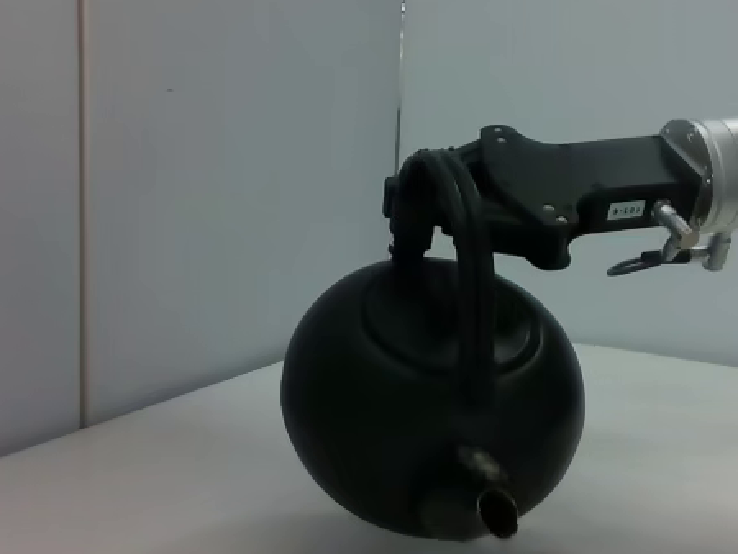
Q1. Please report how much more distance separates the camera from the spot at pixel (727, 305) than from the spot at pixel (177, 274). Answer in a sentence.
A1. Along the viewing axis, the spot at pixel (727, 305) lies beyond the spot at pixel (177, 274) by 143 mm.

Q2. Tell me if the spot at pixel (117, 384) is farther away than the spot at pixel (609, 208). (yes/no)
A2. yes

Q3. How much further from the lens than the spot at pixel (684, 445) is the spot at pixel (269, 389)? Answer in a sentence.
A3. Taking the spot at pixel (684, 445) as the reference, the spot at pixel (269, 389) is farther away by 97 mm.

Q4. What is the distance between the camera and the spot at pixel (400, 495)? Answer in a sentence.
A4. Along the camera's viewing axis, the spot at pixel (400, 495) is 365 mm out.

